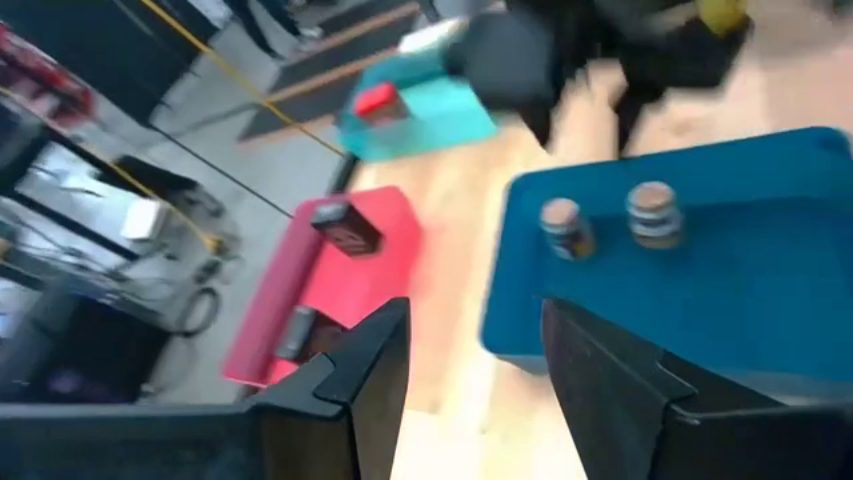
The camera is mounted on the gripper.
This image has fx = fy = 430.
<question>Tell me how much farther the gripper must advance to line up with the cork lid near 653,194.
[a] 473 mm
[b] 133 mm
[c] 251 mm
[d] 890 mm</question>
<answer>c</answer>
<question>From the jaws, how far left or right is the cork lid near 653,194?
[a] left: 173 mm
[b] right: 173 mm</question>
<answer>b</answer>
